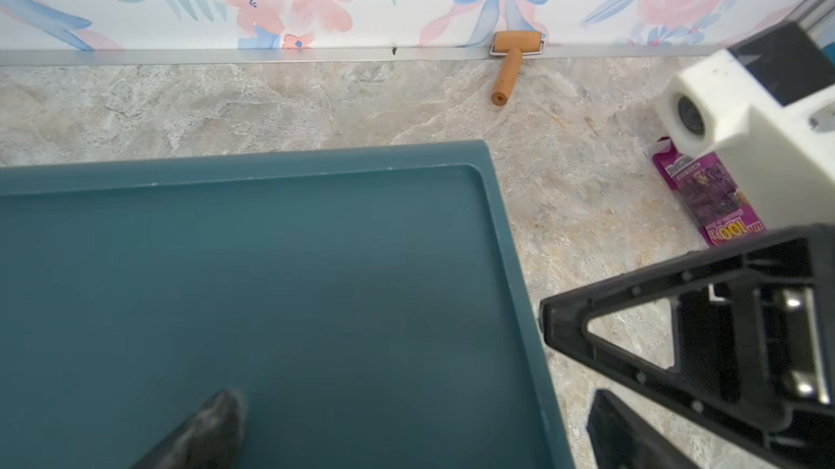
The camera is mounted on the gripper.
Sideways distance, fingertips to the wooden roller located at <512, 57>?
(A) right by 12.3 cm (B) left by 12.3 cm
(A) right by 12.3 cm
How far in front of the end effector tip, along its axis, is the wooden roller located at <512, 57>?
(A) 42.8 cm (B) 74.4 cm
(A) 42.8 cm
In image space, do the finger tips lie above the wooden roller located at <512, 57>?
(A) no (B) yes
(A) no
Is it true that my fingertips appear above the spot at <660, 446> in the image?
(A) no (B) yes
(B) yes
